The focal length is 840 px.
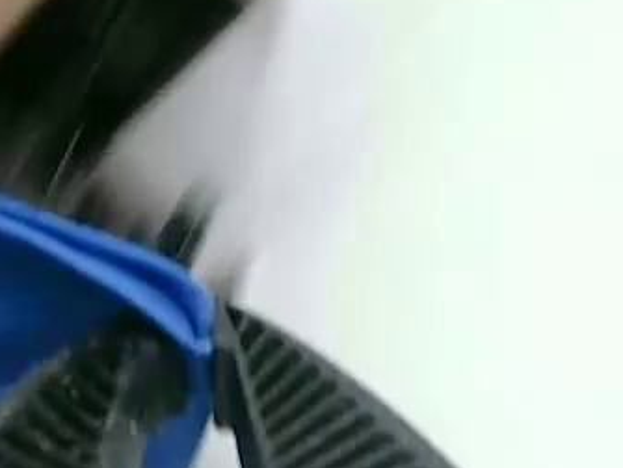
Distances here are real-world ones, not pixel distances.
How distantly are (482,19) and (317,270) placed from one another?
33.1 centimetres

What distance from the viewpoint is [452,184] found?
0.847 m

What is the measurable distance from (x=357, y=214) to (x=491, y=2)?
27.9 cm

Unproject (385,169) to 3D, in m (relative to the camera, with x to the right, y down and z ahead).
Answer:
(0.080, -0.069, 0.915)

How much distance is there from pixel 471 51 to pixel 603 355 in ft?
1.264

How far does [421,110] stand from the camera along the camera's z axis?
0.925m

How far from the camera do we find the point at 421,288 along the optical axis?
2.660 ft

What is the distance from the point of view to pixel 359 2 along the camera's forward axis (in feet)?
3.532

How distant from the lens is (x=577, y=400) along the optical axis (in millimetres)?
667

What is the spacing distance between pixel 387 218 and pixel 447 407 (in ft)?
0.728

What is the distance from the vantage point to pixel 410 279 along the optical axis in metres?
0.824

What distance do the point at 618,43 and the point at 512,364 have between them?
32.2 centimetres

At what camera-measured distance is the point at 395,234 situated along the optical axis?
2.834ft

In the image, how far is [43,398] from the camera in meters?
0.102

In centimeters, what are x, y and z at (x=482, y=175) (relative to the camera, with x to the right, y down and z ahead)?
(16.6, -5.7, 83.1)

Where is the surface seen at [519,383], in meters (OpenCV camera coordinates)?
(0.166, 0.119, 0.703)

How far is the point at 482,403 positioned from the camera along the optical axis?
715 millimetres

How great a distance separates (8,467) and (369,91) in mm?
930
